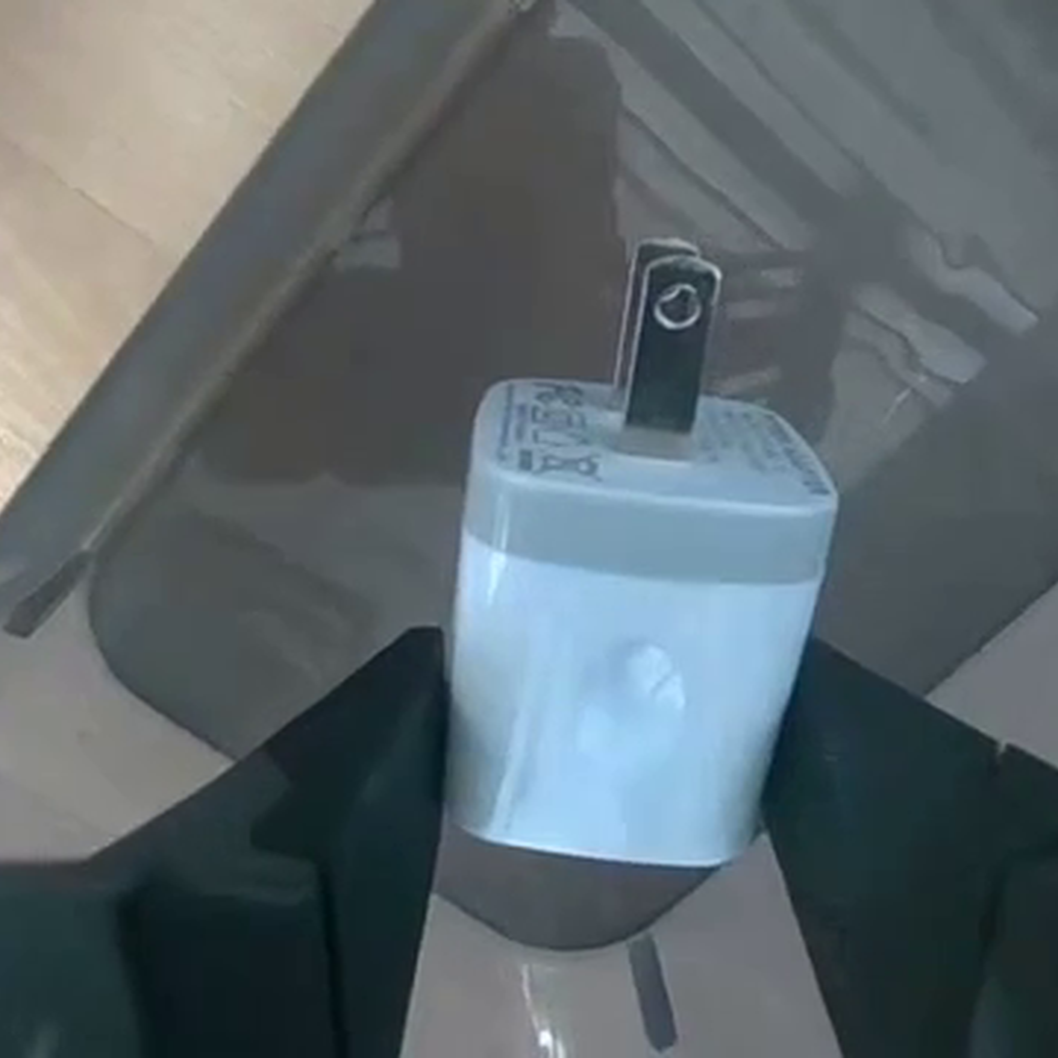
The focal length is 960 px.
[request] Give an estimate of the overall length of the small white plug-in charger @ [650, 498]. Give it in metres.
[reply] I'd say 0.059 metres.
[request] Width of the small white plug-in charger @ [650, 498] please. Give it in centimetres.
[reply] Looks like 3.3 centimetres.
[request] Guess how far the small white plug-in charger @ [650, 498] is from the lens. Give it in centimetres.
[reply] Depth: 8.3 centimetres.
